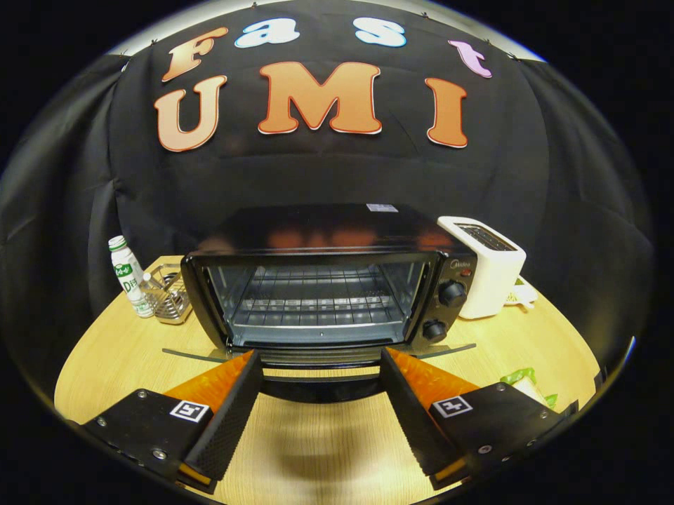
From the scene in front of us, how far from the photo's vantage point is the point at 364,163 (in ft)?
2.01

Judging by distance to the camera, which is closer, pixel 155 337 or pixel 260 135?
pixel 155 337

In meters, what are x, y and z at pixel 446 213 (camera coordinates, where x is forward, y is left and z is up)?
(0.702, -0.370, 0.152)

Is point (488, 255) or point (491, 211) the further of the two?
point (491, 211)

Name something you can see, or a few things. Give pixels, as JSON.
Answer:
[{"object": "wire rack", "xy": [317, 301]}]

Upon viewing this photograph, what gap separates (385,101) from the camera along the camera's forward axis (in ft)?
1.72

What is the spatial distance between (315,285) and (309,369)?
0.558 ft

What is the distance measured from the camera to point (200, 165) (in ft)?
1.88

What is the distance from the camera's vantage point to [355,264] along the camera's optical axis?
0.710ft

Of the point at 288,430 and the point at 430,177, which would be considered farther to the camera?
the point at 430,177

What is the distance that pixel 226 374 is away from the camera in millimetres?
100

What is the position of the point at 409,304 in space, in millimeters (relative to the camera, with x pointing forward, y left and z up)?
(275, -93, -75)

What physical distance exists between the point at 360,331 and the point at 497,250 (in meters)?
0.27

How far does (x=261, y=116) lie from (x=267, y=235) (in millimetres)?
519

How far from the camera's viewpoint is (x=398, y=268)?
322 mm

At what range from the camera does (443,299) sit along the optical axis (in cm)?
24.0

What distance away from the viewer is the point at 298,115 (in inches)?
20.82

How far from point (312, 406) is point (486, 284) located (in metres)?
0.34
